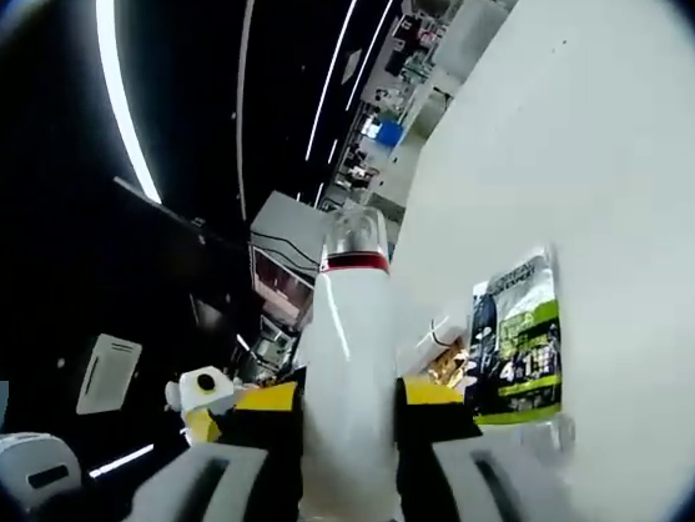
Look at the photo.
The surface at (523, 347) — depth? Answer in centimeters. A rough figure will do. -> About 17 centimeters.
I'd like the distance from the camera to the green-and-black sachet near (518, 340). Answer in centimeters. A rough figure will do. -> Around 18 centimeters.
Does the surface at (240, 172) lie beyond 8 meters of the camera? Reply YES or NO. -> NO
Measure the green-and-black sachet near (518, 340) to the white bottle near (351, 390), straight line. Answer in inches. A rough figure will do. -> 7 inches or so.
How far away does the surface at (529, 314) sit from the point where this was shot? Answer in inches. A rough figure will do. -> Close to 7 inches.
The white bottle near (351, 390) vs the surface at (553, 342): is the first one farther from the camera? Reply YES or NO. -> NO
